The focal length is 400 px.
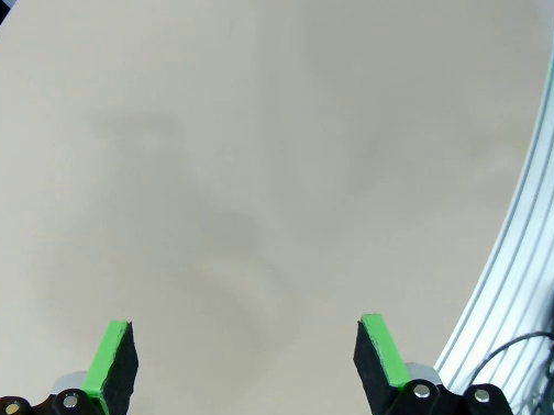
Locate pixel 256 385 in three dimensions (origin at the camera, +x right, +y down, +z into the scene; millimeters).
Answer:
(-17, 161, 335)

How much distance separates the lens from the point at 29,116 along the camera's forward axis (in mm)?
350

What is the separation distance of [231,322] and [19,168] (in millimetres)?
264

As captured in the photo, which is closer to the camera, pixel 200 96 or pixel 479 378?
pixel 200 96

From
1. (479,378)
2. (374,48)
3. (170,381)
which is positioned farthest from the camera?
(479,378)

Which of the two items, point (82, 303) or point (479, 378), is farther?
point (479, 378)

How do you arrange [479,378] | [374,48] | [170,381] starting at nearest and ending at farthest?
[170,381] → [374,48] → [479,378]

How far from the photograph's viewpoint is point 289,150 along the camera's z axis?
0.35 metres

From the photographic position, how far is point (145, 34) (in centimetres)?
35.7

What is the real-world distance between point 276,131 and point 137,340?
22.9cm

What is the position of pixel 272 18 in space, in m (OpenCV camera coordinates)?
(-0.003, -0.184, 0.359)

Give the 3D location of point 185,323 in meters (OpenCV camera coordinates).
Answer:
(-0.081, 0.103, 0.339)

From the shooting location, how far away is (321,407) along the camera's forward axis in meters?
0.33

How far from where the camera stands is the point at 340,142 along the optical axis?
351mm

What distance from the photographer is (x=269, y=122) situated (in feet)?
1.15

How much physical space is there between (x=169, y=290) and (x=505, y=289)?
0.43 meters

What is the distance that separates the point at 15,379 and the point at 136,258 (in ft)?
0.66

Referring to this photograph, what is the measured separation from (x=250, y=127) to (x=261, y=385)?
0.23 m

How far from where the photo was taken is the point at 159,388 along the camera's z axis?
1.095ft

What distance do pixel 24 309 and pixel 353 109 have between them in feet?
1.23

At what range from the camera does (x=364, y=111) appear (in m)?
0.35

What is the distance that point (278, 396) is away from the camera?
335 mm

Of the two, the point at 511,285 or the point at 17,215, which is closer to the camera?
the point at 17,215
